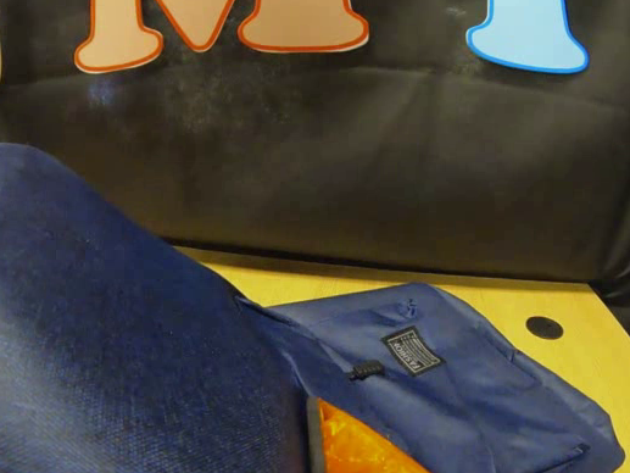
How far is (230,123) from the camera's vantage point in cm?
48.2

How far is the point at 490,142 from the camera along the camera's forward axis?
1.547 feet

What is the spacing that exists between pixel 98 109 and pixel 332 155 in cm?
34.3

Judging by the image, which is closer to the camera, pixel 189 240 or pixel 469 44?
pixel 469 44

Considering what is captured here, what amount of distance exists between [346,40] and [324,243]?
1.027ft

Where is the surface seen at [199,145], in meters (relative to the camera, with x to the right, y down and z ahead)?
(-0.155, -0.139, 0.500)

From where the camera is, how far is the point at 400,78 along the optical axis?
1.451ft

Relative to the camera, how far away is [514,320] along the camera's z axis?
0.495 metres

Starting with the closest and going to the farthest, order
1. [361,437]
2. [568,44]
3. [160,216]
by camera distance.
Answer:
[361,437], [568,44], [160,216]

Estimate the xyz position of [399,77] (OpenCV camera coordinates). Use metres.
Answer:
(0.105, -0.222, 0.442)

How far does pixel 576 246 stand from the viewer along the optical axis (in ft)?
1.759

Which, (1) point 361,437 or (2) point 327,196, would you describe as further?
(2) point 327,196

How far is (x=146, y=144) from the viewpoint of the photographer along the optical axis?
50.2 cm

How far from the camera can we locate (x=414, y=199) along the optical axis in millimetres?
518

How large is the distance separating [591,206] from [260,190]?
0.507 meters

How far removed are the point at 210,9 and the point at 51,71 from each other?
265 millimetres

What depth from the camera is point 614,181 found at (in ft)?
1.568

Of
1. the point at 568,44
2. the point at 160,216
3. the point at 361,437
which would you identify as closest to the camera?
the point at 361,437

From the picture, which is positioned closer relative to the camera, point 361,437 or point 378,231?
point 361,437

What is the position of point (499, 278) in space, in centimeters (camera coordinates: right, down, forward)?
(30.0, 7.7, 58.8)

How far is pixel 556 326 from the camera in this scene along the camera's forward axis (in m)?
0.477

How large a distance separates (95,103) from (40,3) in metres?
0.221

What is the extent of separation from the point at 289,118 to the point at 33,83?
41.2 centimetres
